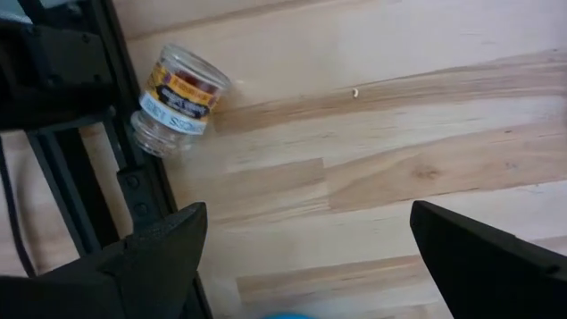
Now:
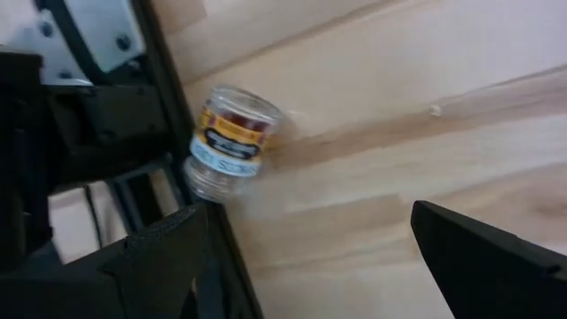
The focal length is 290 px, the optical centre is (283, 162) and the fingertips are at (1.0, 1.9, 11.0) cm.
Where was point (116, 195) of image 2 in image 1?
[39, 147]
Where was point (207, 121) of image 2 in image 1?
[161, 79]
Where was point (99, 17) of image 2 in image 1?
out of view
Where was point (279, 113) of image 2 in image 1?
[227, 79]
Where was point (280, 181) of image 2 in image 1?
[222, 143]
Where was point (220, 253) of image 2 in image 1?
[160, 206]
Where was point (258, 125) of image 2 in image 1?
[211, 87]
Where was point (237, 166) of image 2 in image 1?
[188, 124]
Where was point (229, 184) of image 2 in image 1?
[177, 141]
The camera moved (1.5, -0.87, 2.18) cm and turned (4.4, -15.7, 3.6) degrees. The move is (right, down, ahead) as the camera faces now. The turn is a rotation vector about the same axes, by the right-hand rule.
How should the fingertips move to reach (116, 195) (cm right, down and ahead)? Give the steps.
Match in image 1: (39, 147)
Lens distortion: small
With the camera's turn undone = (39, 147) rotated by (-4.4, 15.7, -3.6) degrees = (152, 181)
Disparity in x = 152 - 116 = 36 px
Pixels from centre = 152 - 283 = -131 px
Depth = (focal length * move right - pixels from centre * move ahead) / disparity = (290 * 1.5 - (-131) * 2.18) / 36 = (435 - (-285.58)) / 36 = 720.58 / 36 = 20.0 cm
Right of the camera: about -11.7 cm
Down from the camera: about 2.3 cm
Offset = (right, down, depth) - fingertips = (-11.7, 2.3, 20.0) - (1.0, 1.9, 11.0) = (-12.7, 0.4, 9.0) cm
Between the fingers? no
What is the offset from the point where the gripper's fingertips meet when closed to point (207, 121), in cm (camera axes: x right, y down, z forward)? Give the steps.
Match in image 1: (161, 79)
Lens distortion: small
With the camera's turn undone = (161, 79) rotated by (-4.4, 15.7, -3.6) degrees = (244, 112)
Disparity in x = 244 - 207 = 37 px
Pixels from centre = 244 - 283 = -39 px
Depth = (focal length * move right - pixels from centre * move ahead) / disparity = (290 * 1.5 - (-39) * 2.18) / 37 = (435 - (-85.02)) / 37 = 520.02 / 37 = 14.1 cm
Right of the camera = (x - centre x) * depth / focal length = (207 - 283) * 14.1 / 290 = -3.7 cm
Down from the camera = (y - centre y) * depth / focal length = (121 - 162) * 14.1 / 290 = -2.0 cm
Offset = (right, down, depth) - fingertips = (-3.7, -2.0, 14.1) - (1.0, 1.9, 11.0) = (-4.7, -3.9, 3.1) cm
Between the fingers? no
